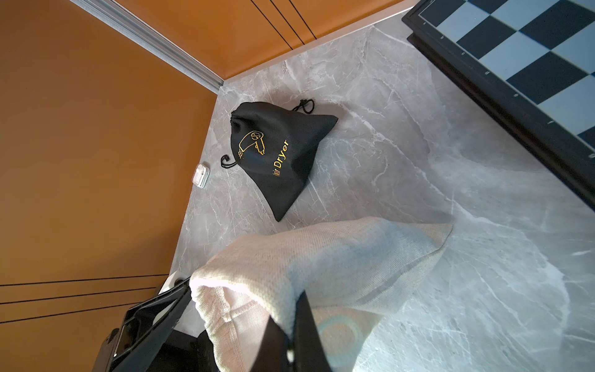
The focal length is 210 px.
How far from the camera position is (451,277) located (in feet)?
0.74

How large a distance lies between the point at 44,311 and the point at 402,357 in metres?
0.75

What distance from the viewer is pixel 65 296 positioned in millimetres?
510

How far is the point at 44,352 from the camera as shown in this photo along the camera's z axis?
1.613 feet

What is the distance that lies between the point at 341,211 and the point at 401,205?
0.277 feet

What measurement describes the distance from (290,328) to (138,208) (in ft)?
2.27

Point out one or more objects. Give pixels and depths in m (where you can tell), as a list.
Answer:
- cream bag (321, 258)
- chessboard (515, 48): 0.207 m
- desk (419, 161): 0.272 m

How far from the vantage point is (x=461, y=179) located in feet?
0.79

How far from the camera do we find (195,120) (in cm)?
70.6

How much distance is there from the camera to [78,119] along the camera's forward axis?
50.4cm

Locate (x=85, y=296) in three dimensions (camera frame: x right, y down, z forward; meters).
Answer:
(-0.530, 0.276, 0.536)

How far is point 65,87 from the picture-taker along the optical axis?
0.48m

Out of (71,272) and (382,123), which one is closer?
(382,123)

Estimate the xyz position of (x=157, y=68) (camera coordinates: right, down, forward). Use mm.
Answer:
(-396, -313, 617)

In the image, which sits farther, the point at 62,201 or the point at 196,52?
the point at 196,52

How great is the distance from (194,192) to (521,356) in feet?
2.28

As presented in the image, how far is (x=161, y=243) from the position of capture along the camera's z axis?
2.147 feet

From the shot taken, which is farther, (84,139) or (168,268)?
(168,268)
